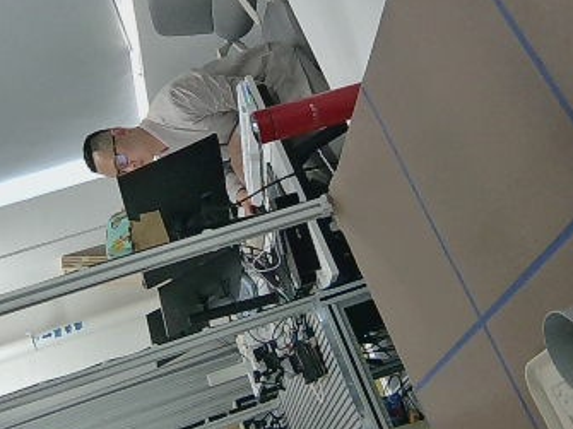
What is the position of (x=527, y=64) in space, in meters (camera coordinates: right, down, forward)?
(0.240, -0.151, 0.793)

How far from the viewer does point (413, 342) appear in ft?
4.516

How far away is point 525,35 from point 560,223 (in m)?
0.197

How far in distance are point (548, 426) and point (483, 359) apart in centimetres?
15.4

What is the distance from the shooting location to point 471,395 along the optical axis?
1.201 m

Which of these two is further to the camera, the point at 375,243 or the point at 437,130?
the point at 375,243

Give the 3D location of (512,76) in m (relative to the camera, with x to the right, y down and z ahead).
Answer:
(0.234, -0.144, 0.824)

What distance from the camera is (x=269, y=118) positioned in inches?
57.27

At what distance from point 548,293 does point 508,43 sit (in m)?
0.282

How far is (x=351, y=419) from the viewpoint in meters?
2.196

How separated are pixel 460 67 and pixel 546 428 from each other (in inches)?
17.92

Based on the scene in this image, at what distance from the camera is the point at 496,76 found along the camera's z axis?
85.3 cm

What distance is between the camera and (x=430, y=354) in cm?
131.2

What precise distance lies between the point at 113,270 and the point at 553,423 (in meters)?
0.813

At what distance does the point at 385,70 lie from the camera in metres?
1.130

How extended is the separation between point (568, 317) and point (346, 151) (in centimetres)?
73.9

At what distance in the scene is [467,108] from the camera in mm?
937

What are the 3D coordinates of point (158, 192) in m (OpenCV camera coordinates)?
(-0.376, -0.065, 2.300)

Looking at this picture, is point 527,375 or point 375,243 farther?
point 375,243

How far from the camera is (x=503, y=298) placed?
1.007m
